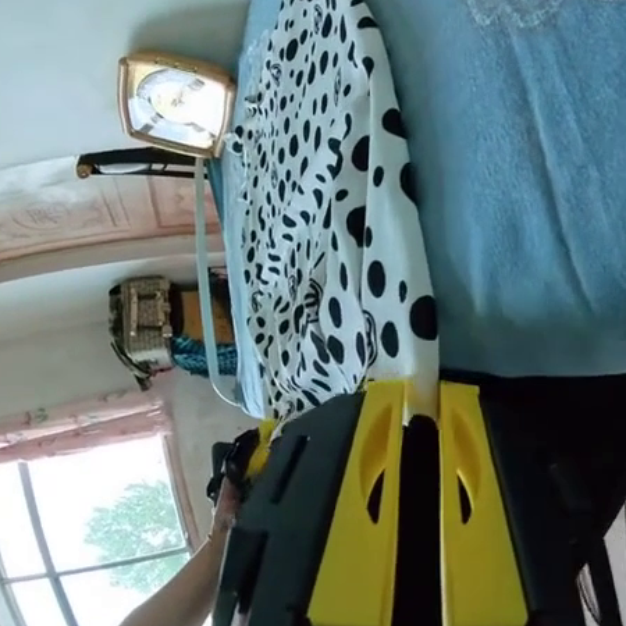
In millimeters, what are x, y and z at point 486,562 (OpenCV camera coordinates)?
(30, 45, 55)

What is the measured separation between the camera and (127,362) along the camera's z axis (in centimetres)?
301.9

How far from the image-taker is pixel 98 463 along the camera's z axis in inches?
138.24

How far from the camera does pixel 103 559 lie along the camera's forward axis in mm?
3338

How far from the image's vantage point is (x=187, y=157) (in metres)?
1.695

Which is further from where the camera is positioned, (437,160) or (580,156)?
(437,160)

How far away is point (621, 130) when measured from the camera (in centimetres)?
10.0

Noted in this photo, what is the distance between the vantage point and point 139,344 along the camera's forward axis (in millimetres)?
2829

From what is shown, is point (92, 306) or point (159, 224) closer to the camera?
point (159, 224)

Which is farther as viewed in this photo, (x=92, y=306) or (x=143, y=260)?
(x=92, y=306)

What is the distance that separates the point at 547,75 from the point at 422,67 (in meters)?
0.116

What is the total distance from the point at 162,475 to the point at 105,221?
248.6cm

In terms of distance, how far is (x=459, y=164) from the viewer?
0.634 feet

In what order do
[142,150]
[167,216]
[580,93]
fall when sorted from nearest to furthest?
[580,93] → [142,150] → [167,216]

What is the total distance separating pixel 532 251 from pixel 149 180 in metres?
2.246

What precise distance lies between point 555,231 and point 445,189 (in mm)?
84

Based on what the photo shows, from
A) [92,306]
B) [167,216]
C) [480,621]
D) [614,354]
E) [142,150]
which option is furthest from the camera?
[92,306]

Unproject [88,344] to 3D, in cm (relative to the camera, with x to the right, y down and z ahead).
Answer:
(-219.2, 20.3, 355.8)

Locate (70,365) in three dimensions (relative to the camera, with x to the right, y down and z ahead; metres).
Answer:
(-2.369, 0.378, 3.472)

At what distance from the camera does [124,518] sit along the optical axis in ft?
11.413

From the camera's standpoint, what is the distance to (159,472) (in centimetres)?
362.6

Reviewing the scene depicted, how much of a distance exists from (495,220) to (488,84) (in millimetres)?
73

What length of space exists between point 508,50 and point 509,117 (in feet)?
0.123
